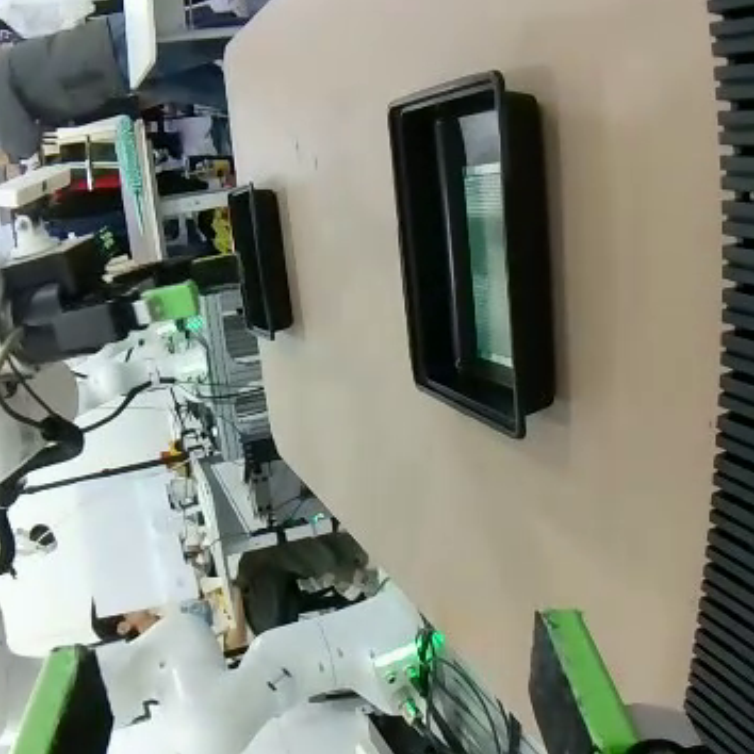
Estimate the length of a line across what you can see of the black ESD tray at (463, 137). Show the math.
True size ≈ 19.5 cm
Edges: (460, 80), (492, 426)
Size in pixels = sqrt((492 - 460)^2 + (426 - 80)^2) = 347 px
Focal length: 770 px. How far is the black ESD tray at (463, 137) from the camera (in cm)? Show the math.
Distance = focal length * true size / size in pixels = 770 * 19.5 / 347 = 43.3 cm
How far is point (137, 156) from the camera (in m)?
2.370
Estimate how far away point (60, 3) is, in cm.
347.5
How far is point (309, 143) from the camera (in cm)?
70.7
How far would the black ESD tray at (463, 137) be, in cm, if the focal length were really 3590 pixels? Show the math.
Distance = focal length * true size / size in pixels = 3590 * 19.5 / 347 = 201.7 cm
